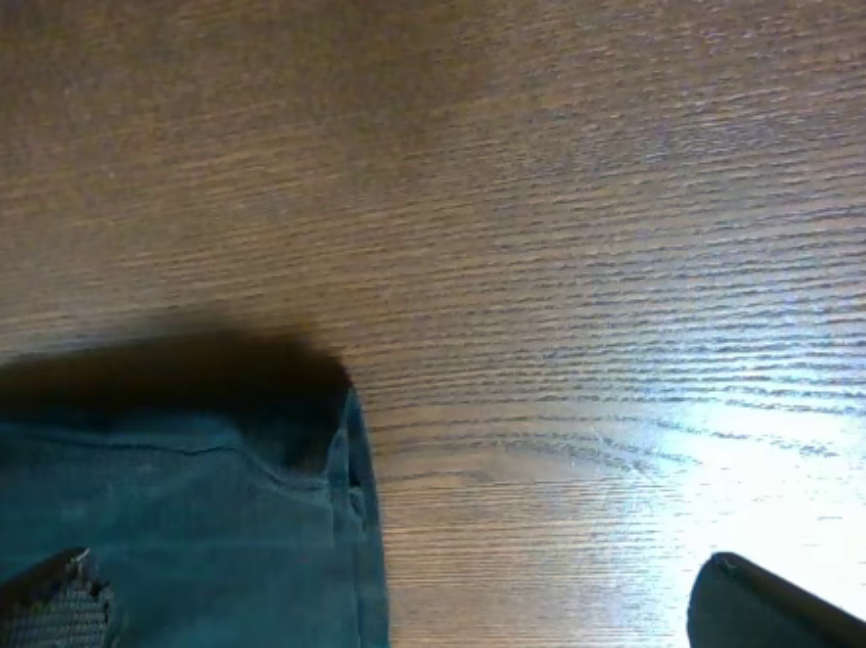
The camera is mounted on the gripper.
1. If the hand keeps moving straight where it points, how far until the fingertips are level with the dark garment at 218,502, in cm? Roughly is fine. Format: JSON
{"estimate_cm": 10}
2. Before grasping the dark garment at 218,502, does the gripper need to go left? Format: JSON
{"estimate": true}
